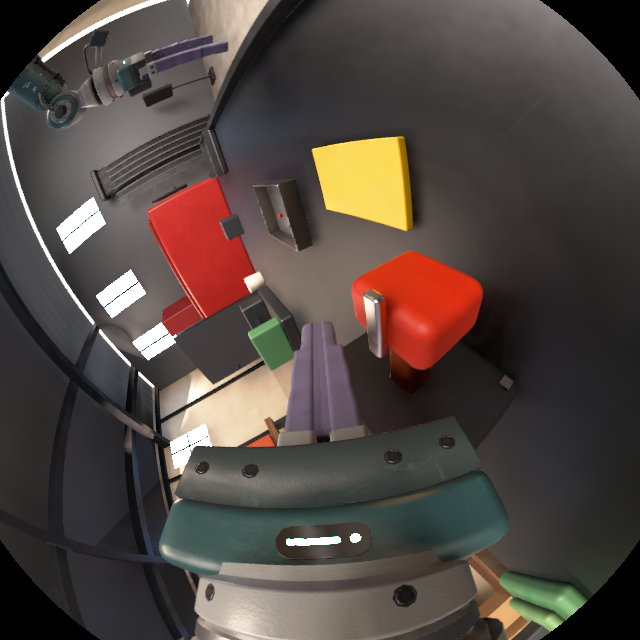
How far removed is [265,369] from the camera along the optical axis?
15.250ft

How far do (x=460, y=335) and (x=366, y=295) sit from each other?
0.053 metres

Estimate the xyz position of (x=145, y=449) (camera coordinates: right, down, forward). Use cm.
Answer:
(-346.7, 257.3, 323.0)

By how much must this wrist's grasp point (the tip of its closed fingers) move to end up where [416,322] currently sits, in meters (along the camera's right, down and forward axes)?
(0.039, -0.008, -0.081)

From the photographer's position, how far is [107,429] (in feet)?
8.248

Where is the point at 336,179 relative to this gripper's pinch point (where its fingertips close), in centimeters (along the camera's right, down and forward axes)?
(1.8, -15.8, 4.8)

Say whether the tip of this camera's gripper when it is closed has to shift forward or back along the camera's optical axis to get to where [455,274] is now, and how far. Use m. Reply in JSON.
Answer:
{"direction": "back", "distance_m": 0.067}

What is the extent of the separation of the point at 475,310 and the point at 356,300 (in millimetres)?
61

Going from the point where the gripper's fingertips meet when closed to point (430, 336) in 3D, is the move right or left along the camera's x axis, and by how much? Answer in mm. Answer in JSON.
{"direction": "right", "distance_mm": 44}

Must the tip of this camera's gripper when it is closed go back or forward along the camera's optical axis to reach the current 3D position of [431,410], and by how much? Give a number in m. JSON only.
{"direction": "back", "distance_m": 0.018}

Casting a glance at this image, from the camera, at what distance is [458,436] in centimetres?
5.0

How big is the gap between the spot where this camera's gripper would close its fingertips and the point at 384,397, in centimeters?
7.1

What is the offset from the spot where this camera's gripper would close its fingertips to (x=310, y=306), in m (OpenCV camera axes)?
(-0.024, -0.044, 0.443)

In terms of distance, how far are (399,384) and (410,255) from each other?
8.9 cm

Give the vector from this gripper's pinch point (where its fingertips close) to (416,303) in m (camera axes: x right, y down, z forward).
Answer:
(0.041, -0.016, -0.075)

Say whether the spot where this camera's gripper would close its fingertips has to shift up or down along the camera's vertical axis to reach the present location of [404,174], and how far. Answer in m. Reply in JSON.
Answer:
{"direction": "up", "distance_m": 0.120}

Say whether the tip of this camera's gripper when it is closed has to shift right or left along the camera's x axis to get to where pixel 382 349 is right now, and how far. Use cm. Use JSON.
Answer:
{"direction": "right", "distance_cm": 3.1}

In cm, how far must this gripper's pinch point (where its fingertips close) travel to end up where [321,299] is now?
33.8

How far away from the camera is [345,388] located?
94mm

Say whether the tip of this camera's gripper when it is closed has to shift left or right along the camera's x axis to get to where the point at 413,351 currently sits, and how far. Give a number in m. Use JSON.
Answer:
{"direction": "right", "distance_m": 0.041}
